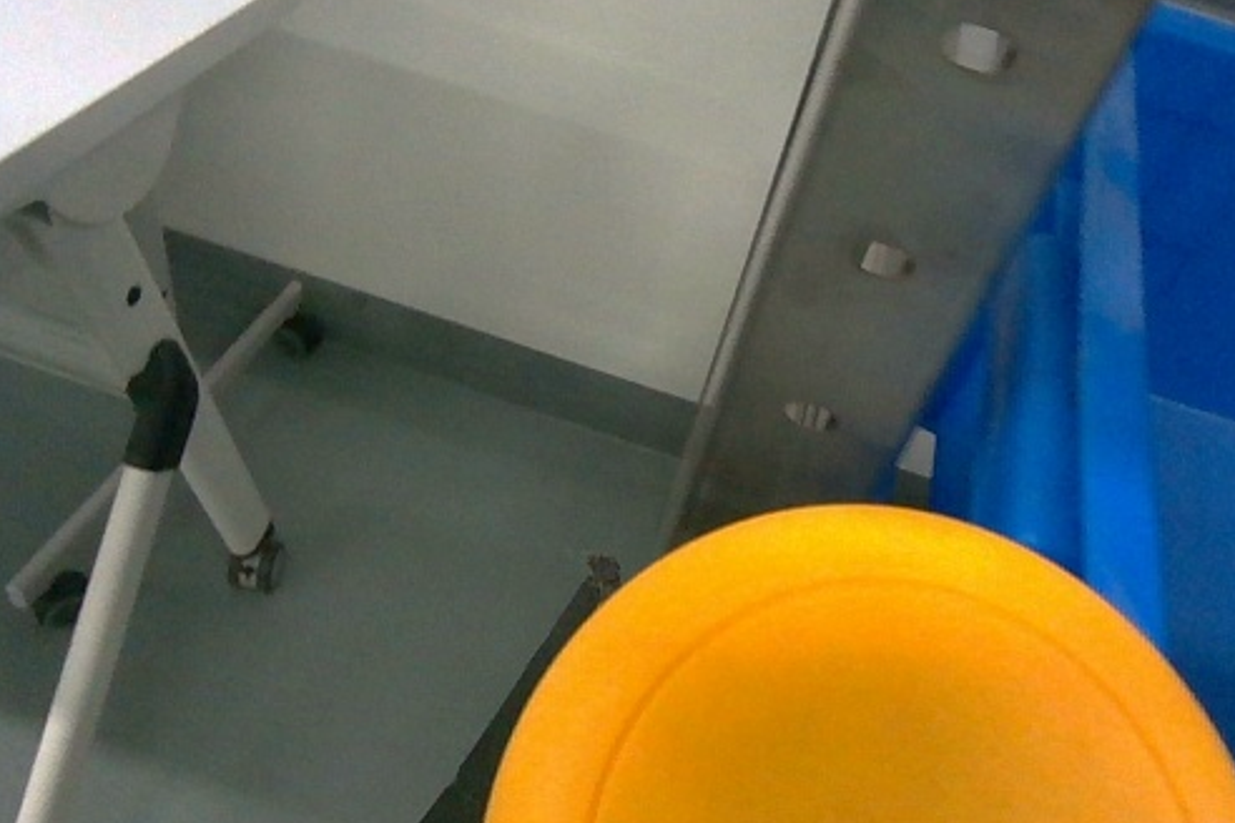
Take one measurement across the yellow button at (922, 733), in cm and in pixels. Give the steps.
Physical span ≈ 5.2 cm
Edge pixels: (513, 733), (1216, 733)
Apparent span = 1216 − 513 = 703 px
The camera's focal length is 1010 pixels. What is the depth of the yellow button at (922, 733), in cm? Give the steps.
Distance = focal length × physical span / apparent span = 1010 × 5.2 / 703 = 7.5 cm
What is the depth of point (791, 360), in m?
0.234
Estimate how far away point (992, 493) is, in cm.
22.3
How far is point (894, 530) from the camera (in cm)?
8.4
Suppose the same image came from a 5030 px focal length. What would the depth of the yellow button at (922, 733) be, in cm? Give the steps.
Distance = focal length × physical span / apparent span = 5030 × 5.2 / 703 = 37.2 cm
